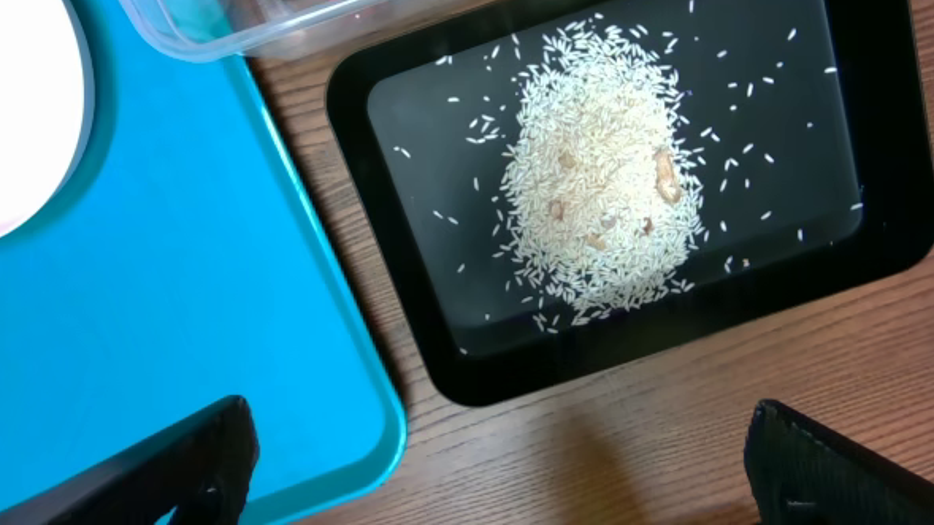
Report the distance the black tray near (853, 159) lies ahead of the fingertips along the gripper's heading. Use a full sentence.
The approach depth from the fingertips to the black tray is about 8.2 in.
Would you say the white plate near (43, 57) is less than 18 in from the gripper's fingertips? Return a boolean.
true
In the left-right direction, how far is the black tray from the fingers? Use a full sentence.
Laterally, the black tray lies away from the gripper tips by 7.8 in right.
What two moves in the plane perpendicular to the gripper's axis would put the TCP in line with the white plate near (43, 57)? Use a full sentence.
To line the gripper up with the white plate near (43, 57) in its own frame, it should move 9.1 in left and 1.8 in up.
